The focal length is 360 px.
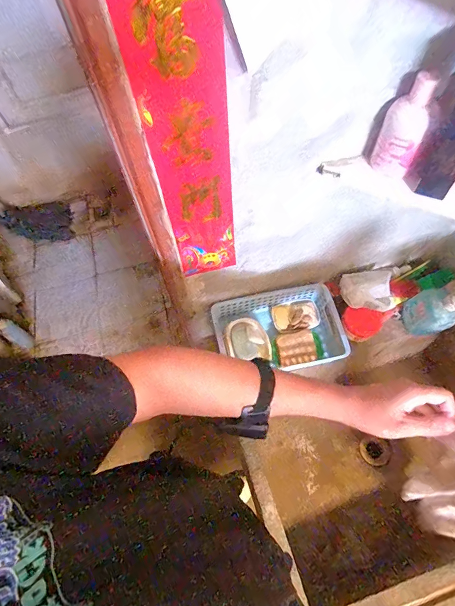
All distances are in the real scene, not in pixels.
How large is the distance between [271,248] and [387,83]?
0.999 ft

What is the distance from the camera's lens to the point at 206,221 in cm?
56.3

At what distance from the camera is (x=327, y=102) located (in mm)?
444

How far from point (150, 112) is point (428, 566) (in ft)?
2.734

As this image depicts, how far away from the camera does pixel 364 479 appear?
0.823 meters

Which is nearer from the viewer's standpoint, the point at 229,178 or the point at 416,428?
the point at 416,428

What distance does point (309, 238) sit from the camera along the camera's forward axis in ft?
2.221

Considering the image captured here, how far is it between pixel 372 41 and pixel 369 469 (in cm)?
83.0

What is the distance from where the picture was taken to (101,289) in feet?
2.516

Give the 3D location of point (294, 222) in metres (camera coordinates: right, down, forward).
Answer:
(0.115, -0.139, 0.619)

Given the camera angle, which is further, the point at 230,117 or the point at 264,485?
the point at 264,485

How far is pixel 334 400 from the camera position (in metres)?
0.451

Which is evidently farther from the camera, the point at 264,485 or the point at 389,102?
the point at 264,485

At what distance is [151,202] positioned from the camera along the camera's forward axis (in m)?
0.511

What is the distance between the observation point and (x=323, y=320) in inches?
32.21

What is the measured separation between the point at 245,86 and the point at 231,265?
1.067ft

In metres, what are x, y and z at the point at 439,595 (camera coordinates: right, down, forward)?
(0.355, 0.489, 0.597)

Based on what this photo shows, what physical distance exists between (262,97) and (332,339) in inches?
21.67

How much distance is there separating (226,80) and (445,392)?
442mm

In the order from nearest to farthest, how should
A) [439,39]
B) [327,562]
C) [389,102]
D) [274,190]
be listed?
[439,39] → [389,102] → [274,190] → [327,562]

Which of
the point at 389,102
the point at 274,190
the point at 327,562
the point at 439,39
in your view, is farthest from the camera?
the point at 327,562

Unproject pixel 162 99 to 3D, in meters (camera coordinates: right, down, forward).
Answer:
(-0.070, -0.219, 0.384)

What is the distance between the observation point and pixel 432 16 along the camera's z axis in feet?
1.250
